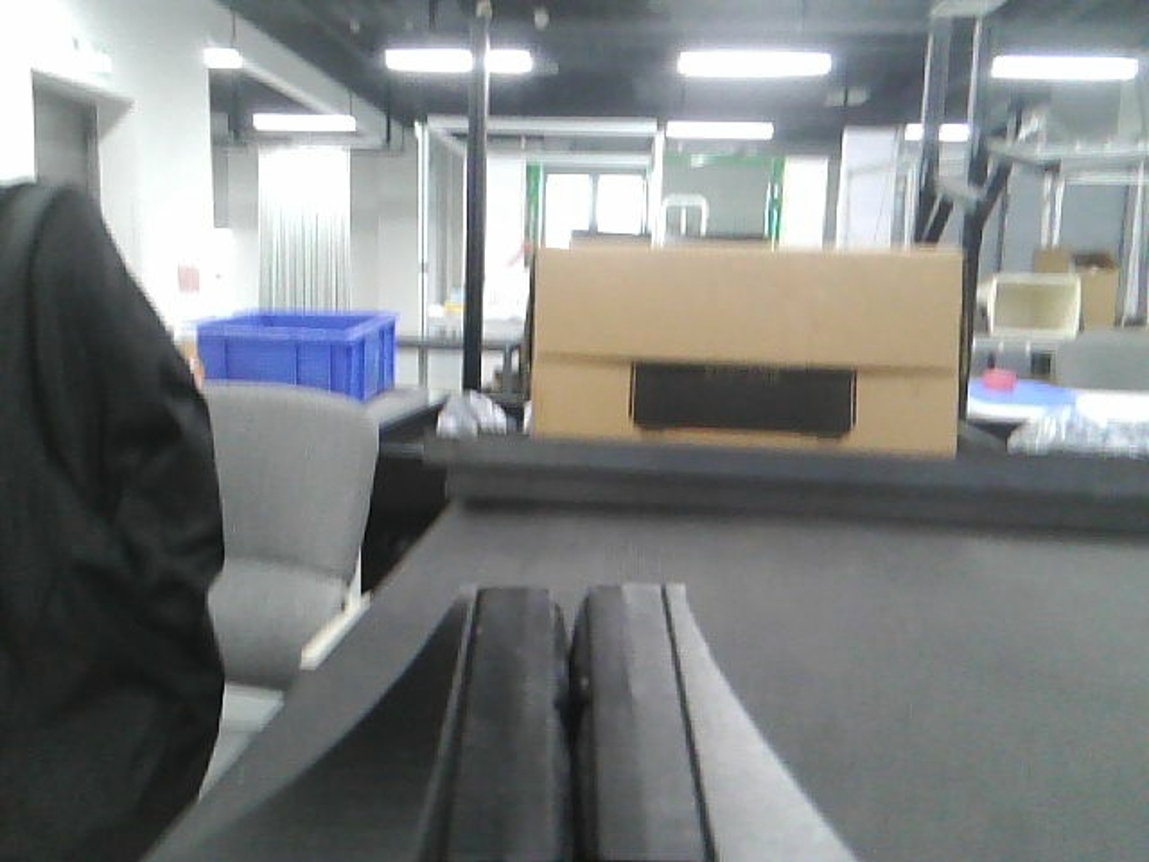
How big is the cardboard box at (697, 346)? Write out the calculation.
Physical span ≈ 44.5 cm
Opposite edges: (536, 342), (957, 353)
Apparent span = √((957 - 536)² + (353 - 342)²) = 421 px
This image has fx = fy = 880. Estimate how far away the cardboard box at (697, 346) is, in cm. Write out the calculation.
Distance from the camera = focal length × physical span / apparent span = 880 × 44.5 / 421 = 93.0 cm
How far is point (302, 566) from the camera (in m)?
1.138
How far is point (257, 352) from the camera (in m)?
1.494
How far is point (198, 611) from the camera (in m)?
0.711
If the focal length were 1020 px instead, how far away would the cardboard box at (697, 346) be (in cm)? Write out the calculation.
Distance from the camera = focal length × physical span / apparent span = 1020 × 44.5 / 421 = 107.8 cm
